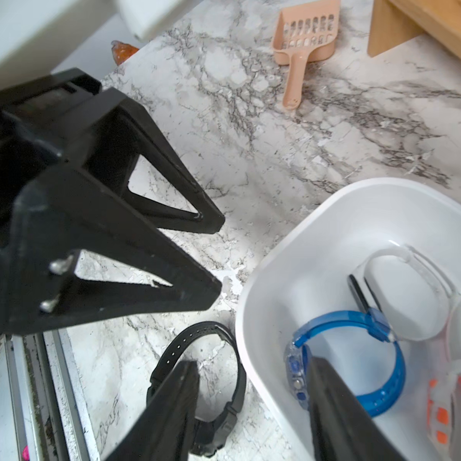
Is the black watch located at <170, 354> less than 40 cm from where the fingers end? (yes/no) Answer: yes
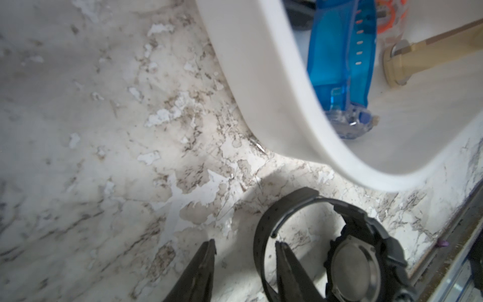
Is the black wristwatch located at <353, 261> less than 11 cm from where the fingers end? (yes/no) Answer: yes
